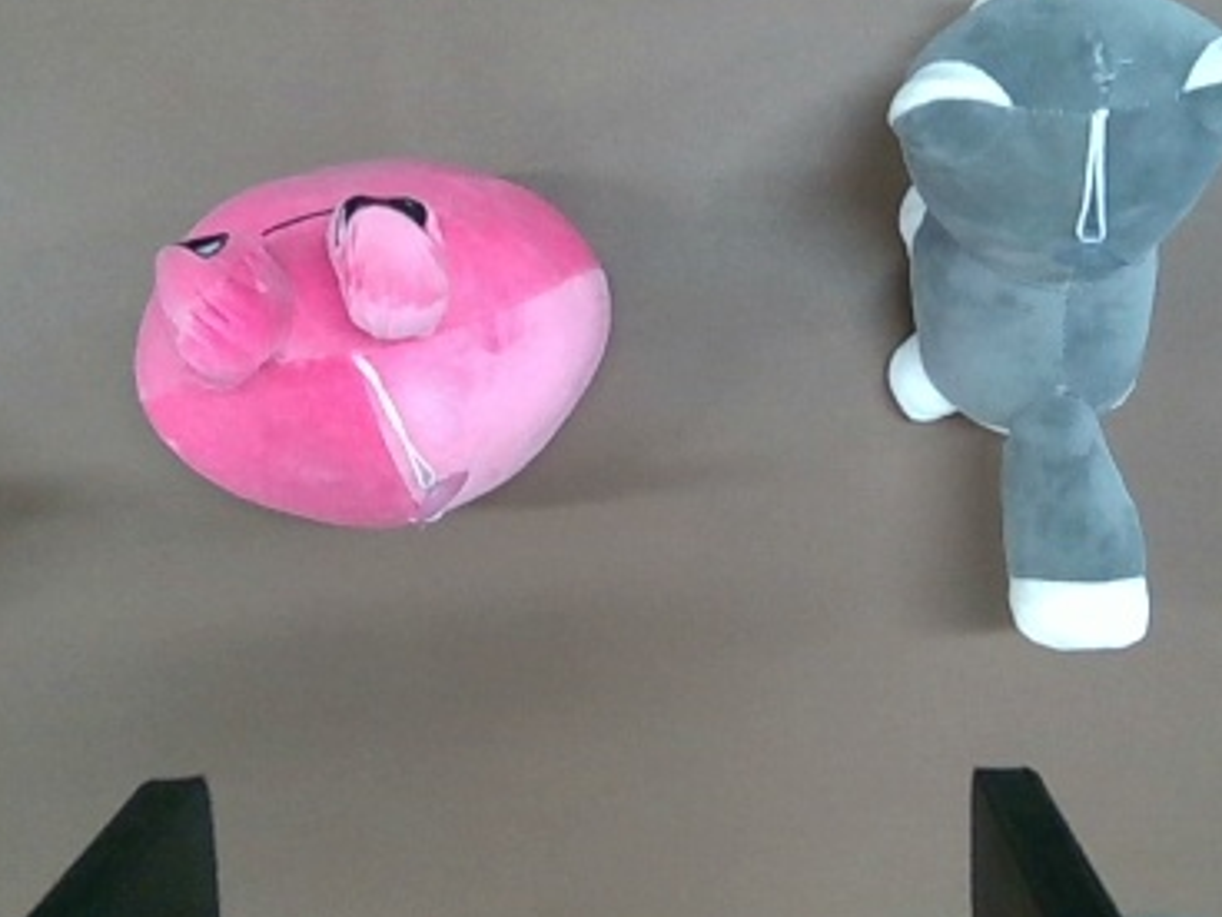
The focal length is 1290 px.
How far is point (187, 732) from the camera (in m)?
0.615
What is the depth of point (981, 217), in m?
0.468
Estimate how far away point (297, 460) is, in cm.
48.2
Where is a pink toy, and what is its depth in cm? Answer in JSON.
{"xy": [373, 337], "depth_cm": 44.6}
